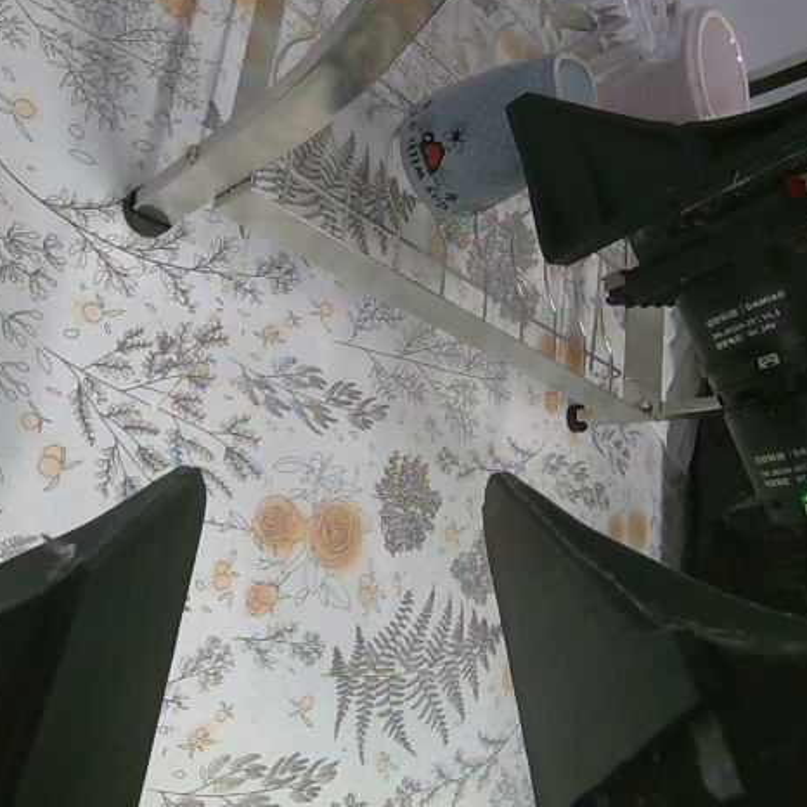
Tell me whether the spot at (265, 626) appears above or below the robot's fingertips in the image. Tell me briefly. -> In the image, the spot at (265, 626) is below the robot's fingertips.
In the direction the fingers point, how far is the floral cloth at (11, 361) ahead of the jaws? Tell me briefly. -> Around 10.6 centimeters forward.
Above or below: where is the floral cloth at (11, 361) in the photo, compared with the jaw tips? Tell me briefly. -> In the photo, the floral cloth at (11, 361) is above the jaw tips.
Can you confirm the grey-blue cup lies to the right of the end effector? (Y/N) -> Y.
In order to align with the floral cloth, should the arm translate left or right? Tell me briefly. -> The answer is left.
